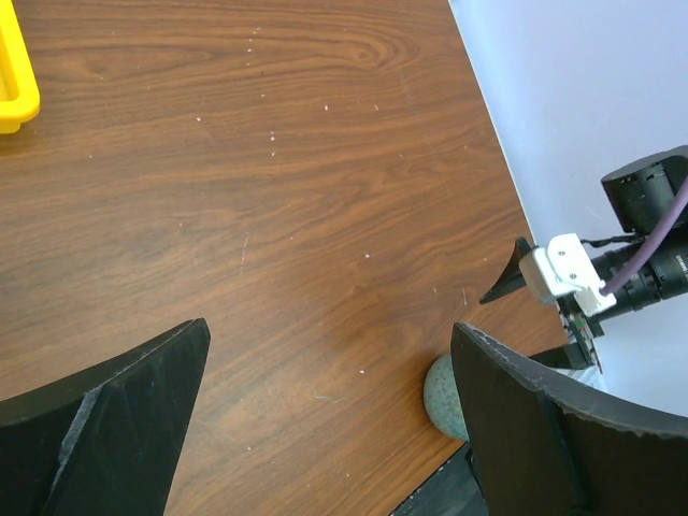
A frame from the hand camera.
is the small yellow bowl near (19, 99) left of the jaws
Yes.

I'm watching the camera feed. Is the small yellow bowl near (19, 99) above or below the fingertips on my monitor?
Above.

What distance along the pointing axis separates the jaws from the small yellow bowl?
Roughly 20.2 cm.

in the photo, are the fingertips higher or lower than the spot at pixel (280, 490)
Higher.

